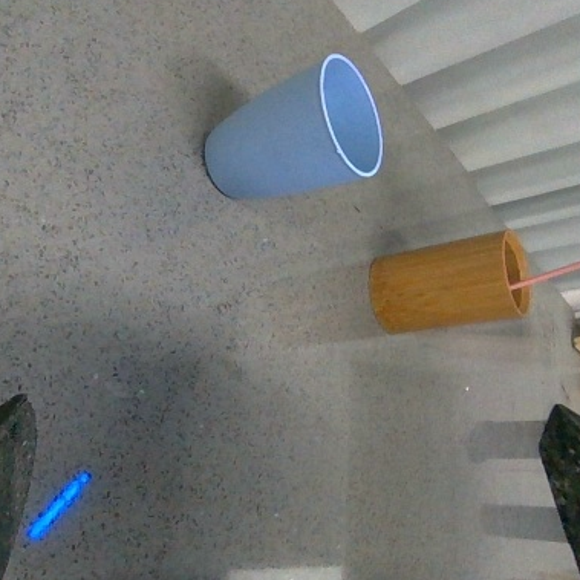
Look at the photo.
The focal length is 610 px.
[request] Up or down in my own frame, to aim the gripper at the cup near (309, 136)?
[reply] down
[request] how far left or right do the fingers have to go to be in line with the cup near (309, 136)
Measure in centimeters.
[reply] right by 3.8
